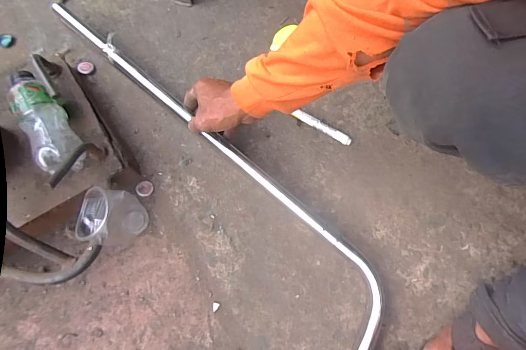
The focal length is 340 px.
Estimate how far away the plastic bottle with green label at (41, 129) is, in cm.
47.4
